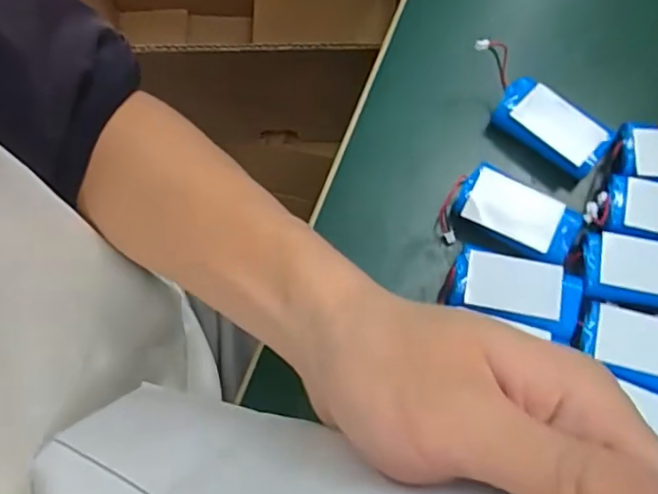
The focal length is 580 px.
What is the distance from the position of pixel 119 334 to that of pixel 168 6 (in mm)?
655

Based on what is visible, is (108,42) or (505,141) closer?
(108,42)

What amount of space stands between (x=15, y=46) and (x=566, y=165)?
295 millimetres

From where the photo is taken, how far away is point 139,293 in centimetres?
36.9

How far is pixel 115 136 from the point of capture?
0.29 m

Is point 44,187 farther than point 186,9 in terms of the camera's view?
No

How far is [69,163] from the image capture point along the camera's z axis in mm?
285

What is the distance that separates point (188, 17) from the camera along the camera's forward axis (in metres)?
0.87

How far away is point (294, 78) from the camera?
709mm

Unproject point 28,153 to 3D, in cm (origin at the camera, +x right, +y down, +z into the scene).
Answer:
(-13.7, -4.3, 26.3)

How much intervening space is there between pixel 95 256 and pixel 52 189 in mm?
53

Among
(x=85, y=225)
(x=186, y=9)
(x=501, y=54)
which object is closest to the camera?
(x=85, y=225)

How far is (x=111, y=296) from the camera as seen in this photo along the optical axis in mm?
343

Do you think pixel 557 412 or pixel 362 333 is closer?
pixel 557 412

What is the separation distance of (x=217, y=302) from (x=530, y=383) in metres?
0.15

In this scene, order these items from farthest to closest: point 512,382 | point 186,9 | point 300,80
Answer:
point 186,9 → point 300,80 → point 512,382

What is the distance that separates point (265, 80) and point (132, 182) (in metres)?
0.46

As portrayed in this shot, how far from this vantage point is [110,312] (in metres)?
0.34

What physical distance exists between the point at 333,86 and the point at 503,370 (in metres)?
0.60

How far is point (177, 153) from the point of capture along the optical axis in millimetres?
281

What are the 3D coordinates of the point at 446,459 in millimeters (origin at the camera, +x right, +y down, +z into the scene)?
(30, 54, 146)

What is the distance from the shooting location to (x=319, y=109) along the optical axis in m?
0.73

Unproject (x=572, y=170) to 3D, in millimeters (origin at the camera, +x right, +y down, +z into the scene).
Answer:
(142, -45, 337)
